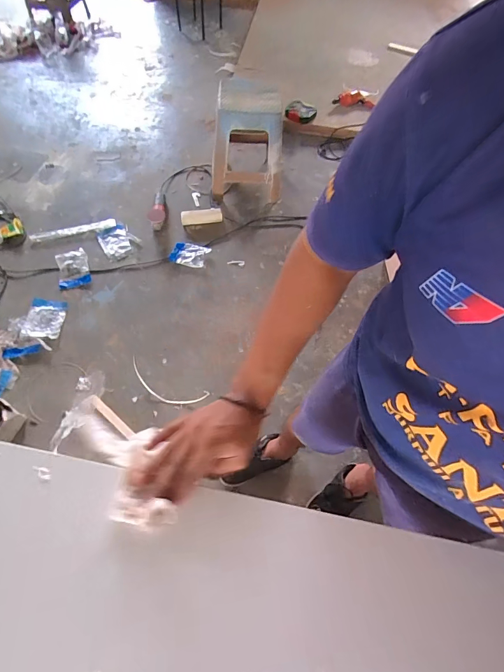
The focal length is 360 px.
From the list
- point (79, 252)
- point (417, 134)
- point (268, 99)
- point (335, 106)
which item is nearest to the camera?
point (417, 134)

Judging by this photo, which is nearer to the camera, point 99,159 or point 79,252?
point 79,252

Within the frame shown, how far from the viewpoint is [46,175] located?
184.6cm

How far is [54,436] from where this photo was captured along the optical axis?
1285mm

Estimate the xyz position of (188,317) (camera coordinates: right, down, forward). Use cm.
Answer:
(-26.4, -8.2, 147.3)

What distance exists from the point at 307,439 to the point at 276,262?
3.206ft

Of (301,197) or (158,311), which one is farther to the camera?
(301,197)

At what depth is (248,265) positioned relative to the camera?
160.9 centimetres

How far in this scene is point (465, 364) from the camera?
0.797ft

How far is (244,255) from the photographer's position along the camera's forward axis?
64.11 inches

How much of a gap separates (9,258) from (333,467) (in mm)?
1641

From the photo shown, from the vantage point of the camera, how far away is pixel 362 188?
10.24 inches

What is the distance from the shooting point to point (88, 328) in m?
1.460

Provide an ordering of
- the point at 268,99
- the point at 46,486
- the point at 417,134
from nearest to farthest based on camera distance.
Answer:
the point at 417,134
the point at 46,486
the point at 268,99

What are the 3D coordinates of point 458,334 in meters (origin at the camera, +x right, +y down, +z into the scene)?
(0.133, -0.002, 0.231)

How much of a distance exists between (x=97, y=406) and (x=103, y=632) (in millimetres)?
1043

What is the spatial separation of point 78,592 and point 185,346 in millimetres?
1074

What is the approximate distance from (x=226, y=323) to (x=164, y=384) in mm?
329

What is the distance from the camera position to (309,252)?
407mm

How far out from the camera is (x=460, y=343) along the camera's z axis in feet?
0.766

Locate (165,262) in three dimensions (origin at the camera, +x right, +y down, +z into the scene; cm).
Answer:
(-40.4, -35.2, 164.0)

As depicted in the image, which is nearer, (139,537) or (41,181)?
(139,537)

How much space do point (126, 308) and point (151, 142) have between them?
44.53 inches
